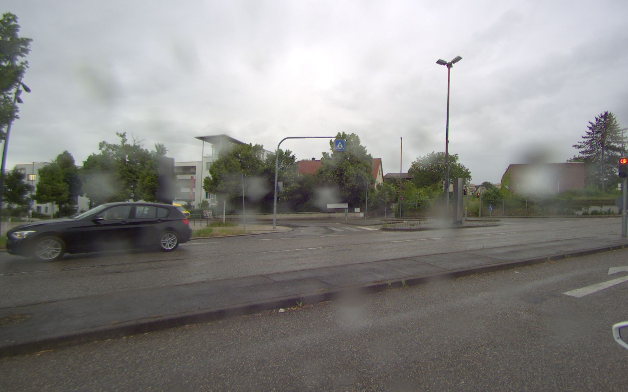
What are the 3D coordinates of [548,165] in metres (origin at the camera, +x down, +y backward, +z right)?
(-6.74, -69.32, 49.92)

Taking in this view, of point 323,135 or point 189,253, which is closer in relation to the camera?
point 189,253

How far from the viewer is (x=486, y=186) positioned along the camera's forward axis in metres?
40.3

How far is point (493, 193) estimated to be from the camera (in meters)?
39.5

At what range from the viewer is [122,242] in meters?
8.65

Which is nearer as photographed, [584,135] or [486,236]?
[486,236]

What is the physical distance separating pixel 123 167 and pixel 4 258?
53361 mm

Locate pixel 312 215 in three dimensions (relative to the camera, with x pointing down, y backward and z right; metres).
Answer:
(2.33, -46.77, -0.58)

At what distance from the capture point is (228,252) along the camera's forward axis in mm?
8922

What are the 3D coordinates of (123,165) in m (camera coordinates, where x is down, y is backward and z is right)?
(-5.36, -54.45, -32.57)

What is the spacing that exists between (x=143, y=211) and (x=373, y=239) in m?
7.61

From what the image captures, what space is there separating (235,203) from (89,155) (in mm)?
33243

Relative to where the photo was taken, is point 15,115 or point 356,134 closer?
point 15,115

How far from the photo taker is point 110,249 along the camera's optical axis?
30.1 ft

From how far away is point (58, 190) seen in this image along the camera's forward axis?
41.0 m

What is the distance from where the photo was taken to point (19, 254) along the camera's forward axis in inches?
325

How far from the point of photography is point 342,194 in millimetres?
45744

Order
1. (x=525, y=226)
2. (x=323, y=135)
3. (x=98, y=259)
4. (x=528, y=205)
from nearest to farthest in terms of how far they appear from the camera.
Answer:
(x=98, y=259)
(x=525, y=226)
(x=323, y=135)
(x=528, y=205)

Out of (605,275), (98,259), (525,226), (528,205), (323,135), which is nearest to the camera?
(605,275)

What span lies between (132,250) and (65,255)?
4.82 feet

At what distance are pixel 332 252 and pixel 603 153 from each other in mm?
79329

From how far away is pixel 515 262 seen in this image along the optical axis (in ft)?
24.3

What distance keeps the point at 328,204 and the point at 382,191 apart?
9542 mm
